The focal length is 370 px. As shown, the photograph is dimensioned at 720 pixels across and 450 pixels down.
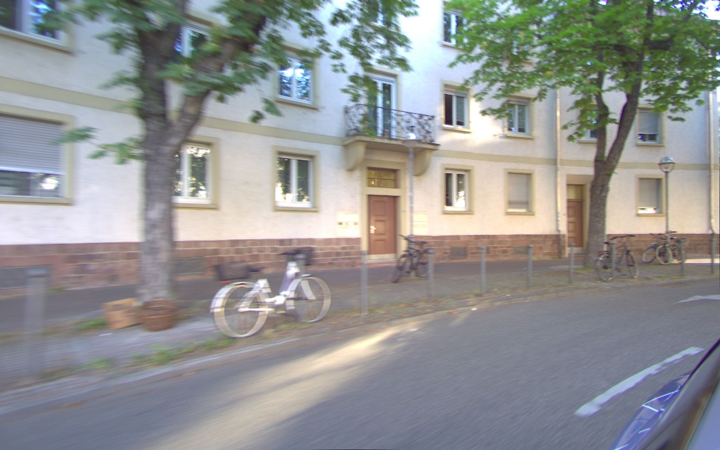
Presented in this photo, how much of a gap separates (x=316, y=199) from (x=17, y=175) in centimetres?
675

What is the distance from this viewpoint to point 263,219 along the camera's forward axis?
10.3 metres

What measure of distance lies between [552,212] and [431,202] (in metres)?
5.73

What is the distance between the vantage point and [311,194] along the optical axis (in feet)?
37.5

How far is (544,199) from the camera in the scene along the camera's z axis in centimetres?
1526

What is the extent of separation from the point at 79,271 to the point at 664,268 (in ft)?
52.5

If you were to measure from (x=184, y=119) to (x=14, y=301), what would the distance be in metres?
4.54

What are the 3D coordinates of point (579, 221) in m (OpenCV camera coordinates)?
(10.00, 0.02, 16.61)

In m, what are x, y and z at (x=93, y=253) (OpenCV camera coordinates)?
(-5.56, 0.67, 7.92)

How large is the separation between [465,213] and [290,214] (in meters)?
6.82

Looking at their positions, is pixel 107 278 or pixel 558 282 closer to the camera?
pixel 107 278

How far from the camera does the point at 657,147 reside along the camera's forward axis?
16492mm

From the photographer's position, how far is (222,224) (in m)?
9.71

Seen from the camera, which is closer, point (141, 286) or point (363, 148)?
point (141, 286)

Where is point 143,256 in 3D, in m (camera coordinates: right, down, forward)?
(-3.21, 0.53, 5.66)

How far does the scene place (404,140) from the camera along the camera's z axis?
9975mm

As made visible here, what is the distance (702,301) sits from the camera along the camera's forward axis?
7103 mm

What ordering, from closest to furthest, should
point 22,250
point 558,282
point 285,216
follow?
point 22,250 < point 558,282 < point 285,216

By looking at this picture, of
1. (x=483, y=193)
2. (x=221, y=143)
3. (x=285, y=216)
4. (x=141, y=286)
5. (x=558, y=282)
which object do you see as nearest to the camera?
(x=141, y=286)

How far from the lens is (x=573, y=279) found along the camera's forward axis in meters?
9.49

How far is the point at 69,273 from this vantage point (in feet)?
25.1

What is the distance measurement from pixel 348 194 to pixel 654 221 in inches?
560

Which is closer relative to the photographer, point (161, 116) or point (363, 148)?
point (161, 116)
